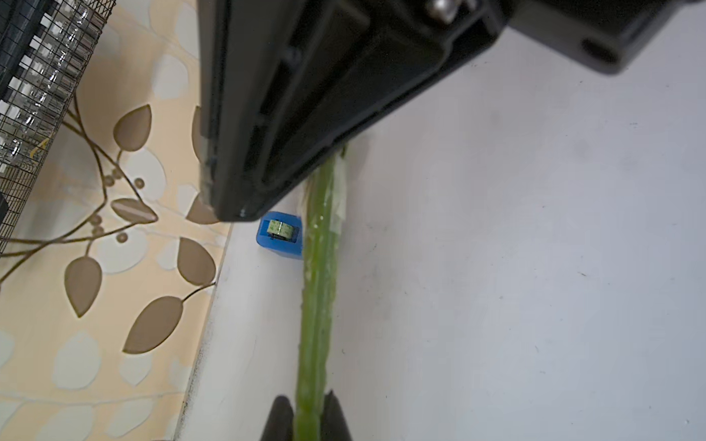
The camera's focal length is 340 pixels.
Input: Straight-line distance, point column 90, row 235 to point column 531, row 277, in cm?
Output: 58.2
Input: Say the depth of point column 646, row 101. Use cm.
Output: 33.7
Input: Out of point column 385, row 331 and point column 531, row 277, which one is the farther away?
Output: point column 385, row 331
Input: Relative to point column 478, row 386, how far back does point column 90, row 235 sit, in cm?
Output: 13.0
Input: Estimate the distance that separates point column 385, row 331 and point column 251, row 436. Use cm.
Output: 26.1
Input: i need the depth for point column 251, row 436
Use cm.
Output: 47.3
